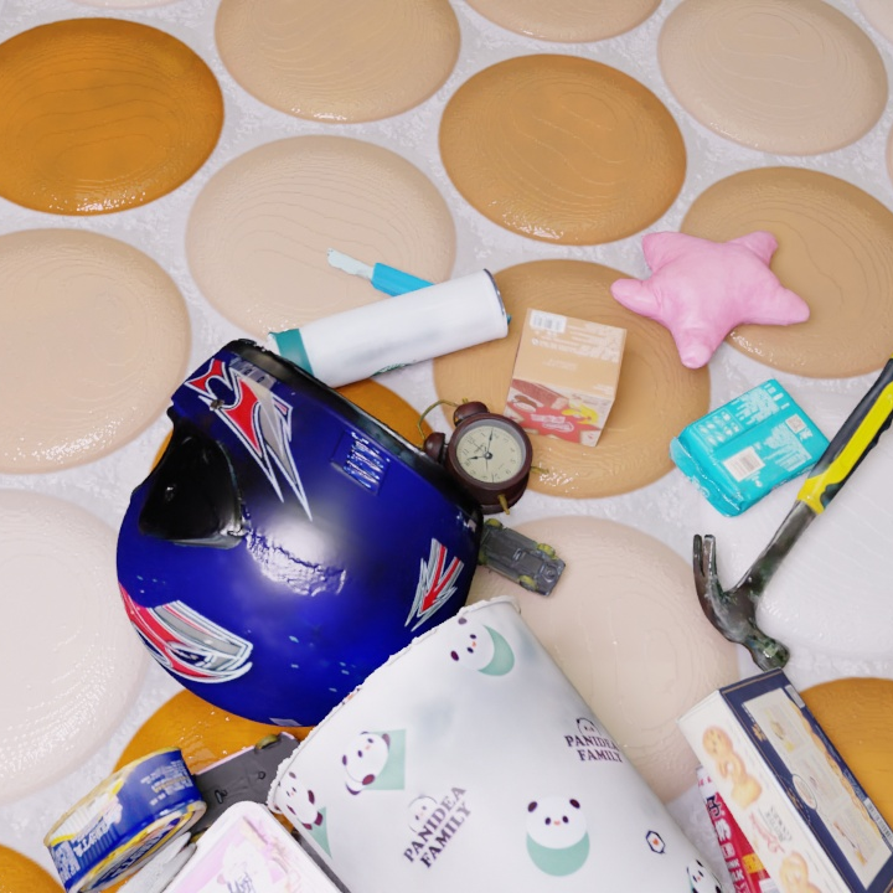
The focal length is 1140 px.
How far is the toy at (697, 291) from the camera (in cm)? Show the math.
Opposite edges: (616, 300), (803, 300)
True span across the view: about 18.5 cm
Apparent span = 803 - 616 = 187 px
Distance from the camera = focal length * true span / apparent span = 1140 * 18.5 / 187 = 112.8 cm
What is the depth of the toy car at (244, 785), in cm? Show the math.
Opposite edges: (192, 837), (298, 741)
True span across the view: about 11.1 cm
Apparent span = sqrt((298 - 192)^2 + (837 - 741)^2) = 143 px
Distance from the camera = focal length * true span / apparent span = 1140 * 11.1 / 143 = 88.5 cm
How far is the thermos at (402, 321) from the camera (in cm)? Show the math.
Opposite edges: (281, 357), (499, 292)
True span across the view: about 21.0 cm
Apparent span = sqrt((499 - 281)^2 + (357 - 292)^2) = 227 px
Distance from the camera = focal length * true span / apparent span = 1140 * 21.0 / 227 = 105.5 cm
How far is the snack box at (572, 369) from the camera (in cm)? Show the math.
Opposite edges: (579, 318), (551, 436)
True span across the view: about 11.1 cm
Apparent span = sqrt((579 - 551)^2 + (436 - 318)^2) = 121 px
Distance from the camera = focal length * true span / apparent span = 1140 * 11.1 / 121 = 104.6 cm
